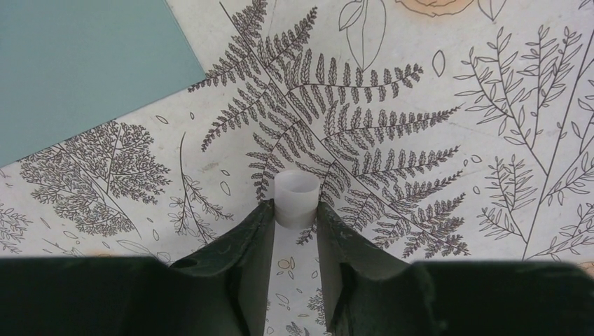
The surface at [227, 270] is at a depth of 2.6 in.
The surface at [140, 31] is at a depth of 4.6 in.
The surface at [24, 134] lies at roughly 5.8 in from the camera.
